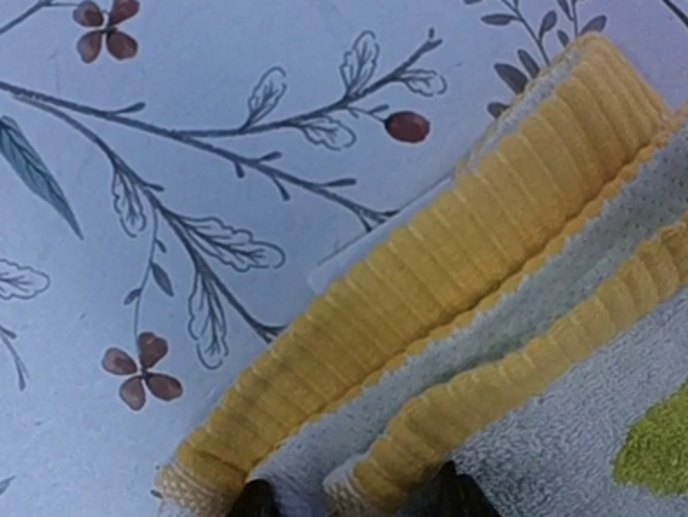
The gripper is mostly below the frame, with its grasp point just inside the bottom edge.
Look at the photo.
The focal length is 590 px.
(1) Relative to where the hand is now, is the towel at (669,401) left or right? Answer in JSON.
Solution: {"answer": "right"}
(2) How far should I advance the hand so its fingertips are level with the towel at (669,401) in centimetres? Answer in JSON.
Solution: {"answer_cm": 0.5}
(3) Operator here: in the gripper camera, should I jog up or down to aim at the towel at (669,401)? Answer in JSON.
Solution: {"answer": "up"}
